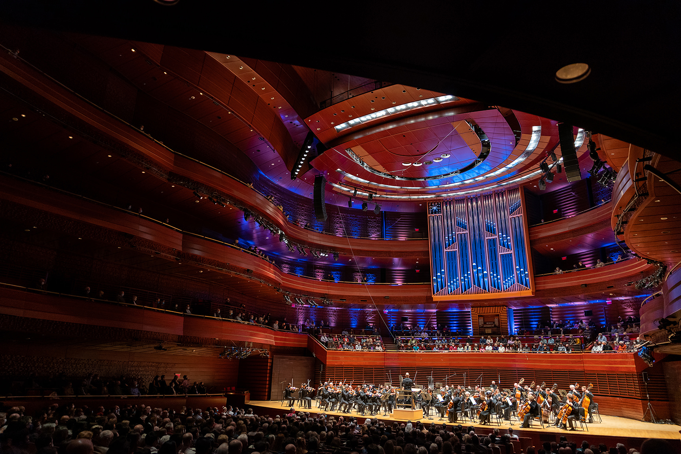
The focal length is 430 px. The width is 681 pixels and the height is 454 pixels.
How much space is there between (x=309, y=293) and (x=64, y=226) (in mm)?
14872

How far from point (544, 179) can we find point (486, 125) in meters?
5.20

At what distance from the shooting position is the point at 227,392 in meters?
20.9

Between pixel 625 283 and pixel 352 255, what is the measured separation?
14929 mm

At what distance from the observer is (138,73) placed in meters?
16.6

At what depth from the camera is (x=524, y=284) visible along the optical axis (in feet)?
79.5

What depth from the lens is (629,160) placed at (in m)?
7.23

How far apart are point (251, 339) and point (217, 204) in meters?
6.14

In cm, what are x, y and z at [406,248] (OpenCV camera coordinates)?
(435, 139, 2806)

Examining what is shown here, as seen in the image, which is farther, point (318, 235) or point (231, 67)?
point (318, 235)

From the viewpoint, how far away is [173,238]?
16.1 m

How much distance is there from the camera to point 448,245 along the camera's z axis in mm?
27422

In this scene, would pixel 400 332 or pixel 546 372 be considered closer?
pixel 546 372

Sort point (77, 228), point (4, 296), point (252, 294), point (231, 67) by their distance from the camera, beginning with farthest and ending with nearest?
point (252, 294) > point (231, 67) > point (77, 228) > point (4, 296)

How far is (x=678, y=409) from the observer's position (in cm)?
1505

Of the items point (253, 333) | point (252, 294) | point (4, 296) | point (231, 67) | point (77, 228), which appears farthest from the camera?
point (252, 294)

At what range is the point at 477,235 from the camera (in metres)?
26.8

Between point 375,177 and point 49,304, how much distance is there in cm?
1656

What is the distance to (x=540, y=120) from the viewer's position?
54.6ft

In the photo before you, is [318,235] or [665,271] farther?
[318,235]

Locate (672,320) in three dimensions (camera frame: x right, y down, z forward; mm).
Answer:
(6981, 1960, 8961)

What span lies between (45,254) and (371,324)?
19.6 meters

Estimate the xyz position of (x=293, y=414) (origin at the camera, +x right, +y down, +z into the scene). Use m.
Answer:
(-1.37, 5.43, 12.36)
